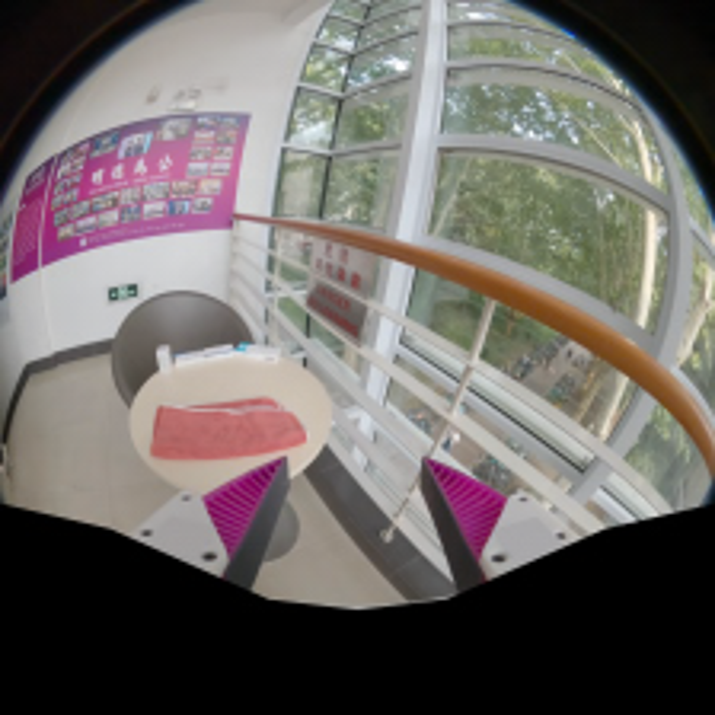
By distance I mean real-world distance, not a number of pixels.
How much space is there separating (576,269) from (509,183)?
0.621 metres

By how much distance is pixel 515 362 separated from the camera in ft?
4.791

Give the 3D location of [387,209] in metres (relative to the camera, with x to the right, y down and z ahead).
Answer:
(0.246, -1.219, 2.077)

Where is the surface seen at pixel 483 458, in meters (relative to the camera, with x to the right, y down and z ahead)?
(0.850, 0.687, 1.670)

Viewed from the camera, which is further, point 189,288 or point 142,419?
point 189,288

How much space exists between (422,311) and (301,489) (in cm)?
147.8

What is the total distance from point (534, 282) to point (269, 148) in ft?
8.178

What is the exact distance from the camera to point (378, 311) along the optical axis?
0.790 metres

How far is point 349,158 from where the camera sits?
2.252 metres

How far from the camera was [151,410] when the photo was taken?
1.964 feet

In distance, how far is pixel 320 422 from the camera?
0.706 metres

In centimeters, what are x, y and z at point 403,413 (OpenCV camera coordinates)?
(38.6, 47.9, 230.8)

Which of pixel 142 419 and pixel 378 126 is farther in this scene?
pixel 378 126

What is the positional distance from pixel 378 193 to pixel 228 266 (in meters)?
1.562

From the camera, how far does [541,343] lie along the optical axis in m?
1.300

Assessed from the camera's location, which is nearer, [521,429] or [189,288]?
[521,429]

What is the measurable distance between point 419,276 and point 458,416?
152.7 cm

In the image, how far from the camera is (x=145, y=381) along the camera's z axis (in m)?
1.068

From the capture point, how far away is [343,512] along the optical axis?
3.749 ft

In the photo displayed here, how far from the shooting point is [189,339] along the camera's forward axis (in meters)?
1.327

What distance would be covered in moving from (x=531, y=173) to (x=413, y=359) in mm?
1563

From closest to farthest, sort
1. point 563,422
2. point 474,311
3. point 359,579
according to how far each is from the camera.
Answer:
1. point 563,422
2. point 359,579
3. point 474,311

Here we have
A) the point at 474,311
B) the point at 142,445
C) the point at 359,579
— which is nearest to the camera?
the point at 142,445
